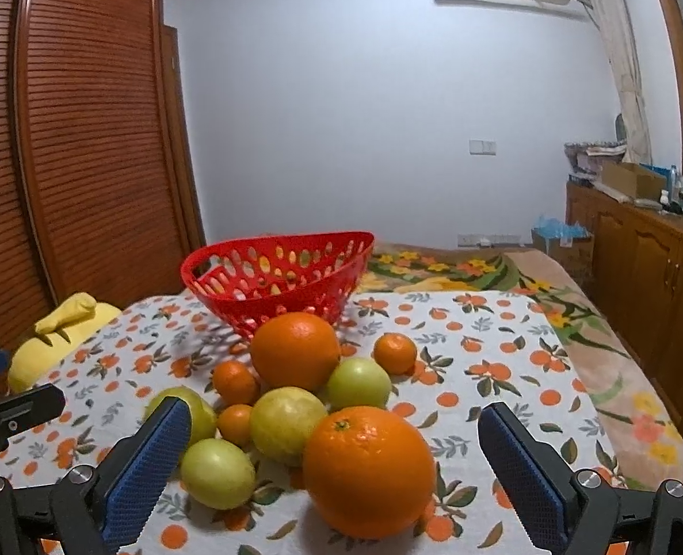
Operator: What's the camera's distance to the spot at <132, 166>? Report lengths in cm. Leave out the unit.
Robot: 109.6
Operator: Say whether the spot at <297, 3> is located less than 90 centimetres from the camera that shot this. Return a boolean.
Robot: false
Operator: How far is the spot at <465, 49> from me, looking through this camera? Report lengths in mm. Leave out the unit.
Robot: 1758
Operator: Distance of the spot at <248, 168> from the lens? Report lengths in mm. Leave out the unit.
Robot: 2325
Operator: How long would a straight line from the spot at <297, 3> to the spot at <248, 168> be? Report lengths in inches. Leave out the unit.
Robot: 48.3
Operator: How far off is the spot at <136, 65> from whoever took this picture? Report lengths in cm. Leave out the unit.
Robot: 102.8
